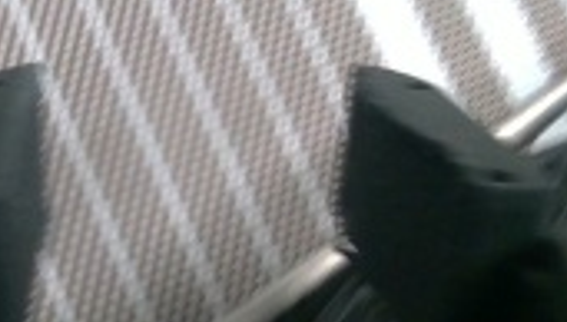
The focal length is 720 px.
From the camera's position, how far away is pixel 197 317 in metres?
0.12

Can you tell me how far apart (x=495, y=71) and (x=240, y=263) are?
66mm

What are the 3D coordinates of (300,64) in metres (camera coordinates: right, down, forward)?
(0.002, -0.018, 0.141)

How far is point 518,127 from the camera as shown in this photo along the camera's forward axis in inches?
5.99

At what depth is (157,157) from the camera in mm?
128

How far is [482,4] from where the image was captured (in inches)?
6.15

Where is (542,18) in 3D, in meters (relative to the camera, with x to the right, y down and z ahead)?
(0.051, -0.029, 0.160)

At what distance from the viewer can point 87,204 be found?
122 mm

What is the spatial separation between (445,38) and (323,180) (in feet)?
0.13

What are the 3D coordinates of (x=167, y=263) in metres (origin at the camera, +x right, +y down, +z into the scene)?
(-0.021, 0.018, 0.125)

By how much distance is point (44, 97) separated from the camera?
0.405 ft

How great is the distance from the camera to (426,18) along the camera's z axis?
0.497 feet

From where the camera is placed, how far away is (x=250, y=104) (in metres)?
0.14

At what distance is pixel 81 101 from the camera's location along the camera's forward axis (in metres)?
0.12

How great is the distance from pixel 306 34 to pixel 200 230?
0.04 meters

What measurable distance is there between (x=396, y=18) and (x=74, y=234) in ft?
0.25
